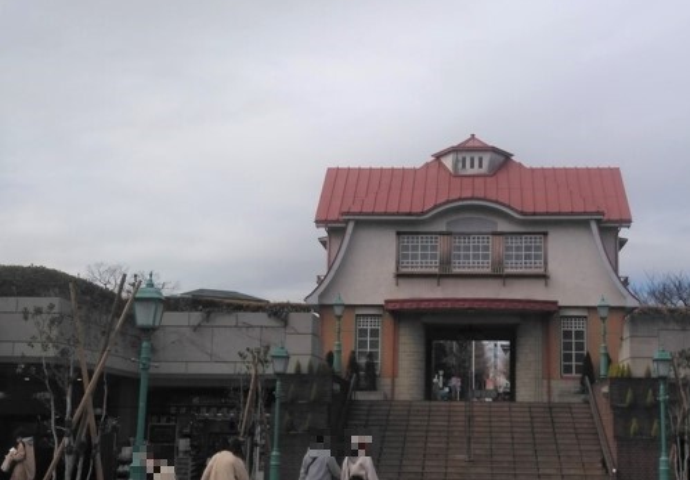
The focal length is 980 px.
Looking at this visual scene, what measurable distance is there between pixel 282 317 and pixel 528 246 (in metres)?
10.3

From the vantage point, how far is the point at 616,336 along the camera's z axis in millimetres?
32935

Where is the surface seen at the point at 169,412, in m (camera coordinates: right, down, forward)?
(-5.35, 5.32, 30.70)

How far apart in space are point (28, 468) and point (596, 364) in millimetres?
20236

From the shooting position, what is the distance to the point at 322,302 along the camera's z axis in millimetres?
34374

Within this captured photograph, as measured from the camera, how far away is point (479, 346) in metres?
71.1

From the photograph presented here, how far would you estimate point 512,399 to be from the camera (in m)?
35.2

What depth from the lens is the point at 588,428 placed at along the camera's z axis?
26564 millimetres

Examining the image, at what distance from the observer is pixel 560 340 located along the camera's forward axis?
1306 inches

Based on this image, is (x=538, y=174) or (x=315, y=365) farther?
(x=538, y=174)

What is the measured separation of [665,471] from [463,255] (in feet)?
52.8

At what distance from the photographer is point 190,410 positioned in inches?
1201

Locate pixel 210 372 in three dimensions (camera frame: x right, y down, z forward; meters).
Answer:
(-3.66, 3.66, 27.43)

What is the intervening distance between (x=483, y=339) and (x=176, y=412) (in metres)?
12.2

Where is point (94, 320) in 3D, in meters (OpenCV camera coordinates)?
(-6.04, 1.96, 24.50)

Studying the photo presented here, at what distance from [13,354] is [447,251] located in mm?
15885

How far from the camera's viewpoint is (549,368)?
32913mm

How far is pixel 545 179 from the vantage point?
1420 inches

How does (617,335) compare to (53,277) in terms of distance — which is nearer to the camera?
(53,277)

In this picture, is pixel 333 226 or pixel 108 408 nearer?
pixel 108 408

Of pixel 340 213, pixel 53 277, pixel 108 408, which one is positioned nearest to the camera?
pixel 53 277

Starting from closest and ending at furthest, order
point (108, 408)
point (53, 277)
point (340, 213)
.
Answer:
point (53, 277) < point (108, 408) < point (340, 213)

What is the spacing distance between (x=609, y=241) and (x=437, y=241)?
6.27m
